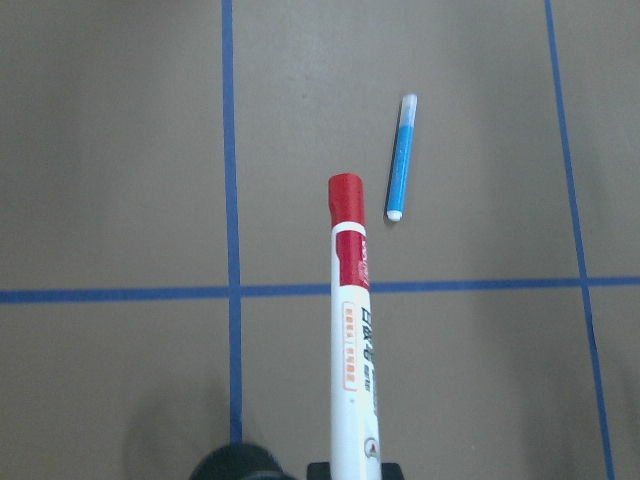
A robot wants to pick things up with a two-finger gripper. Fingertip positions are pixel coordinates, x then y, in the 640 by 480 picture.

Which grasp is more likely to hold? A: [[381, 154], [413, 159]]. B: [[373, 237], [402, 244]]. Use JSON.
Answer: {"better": "A", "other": "misses"}

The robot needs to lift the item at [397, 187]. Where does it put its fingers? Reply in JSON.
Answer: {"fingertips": [[382, 151], [413, 162]]}

